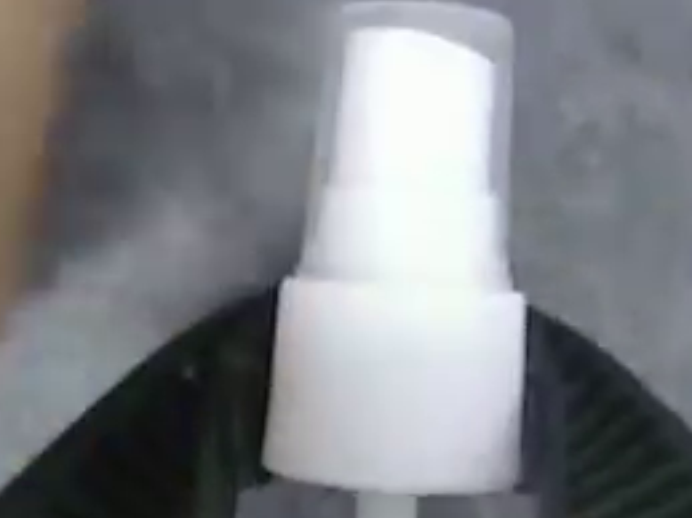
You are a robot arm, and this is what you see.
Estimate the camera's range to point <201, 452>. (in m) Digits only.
0.108
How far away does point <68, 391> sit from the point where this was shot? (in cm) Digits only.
14.6
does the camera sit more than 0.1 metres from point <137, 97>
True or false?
true
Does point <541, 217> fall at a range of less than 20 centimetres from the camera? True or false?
true
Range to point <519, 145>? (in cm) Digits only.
14.5
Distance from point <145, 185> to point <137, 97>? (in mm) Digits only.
10
